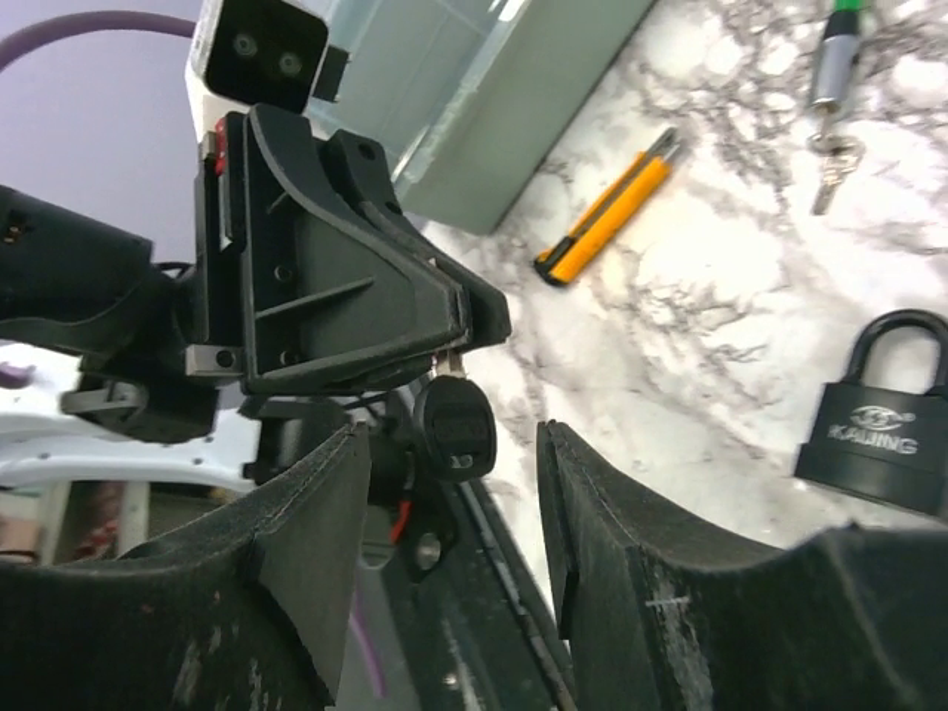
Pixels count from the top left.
Cropping slivers off the image's lower edge, which object is lost sooner, the padlock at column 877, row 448 or the curved shackle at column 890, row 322?
(a) the padlock
(b) the curved shackle
Answer: (a)
In a top-to-bottom list of what's in the photo, would the key at column 845, row 159 be placed ahead of the padlock?
(a) no
(b) yes
Answer: (b)
Would pulling the padlock to the right bring it closer to the centre of the photo?
(a) no
(b) yes
Answer: (a)
If this photo were rotated 180 degrees, which would then sit nearer the top edge, the curved shackle or the key at column 845, row 159?
(a) the key
(b) the curved shackle
Answer: (b)
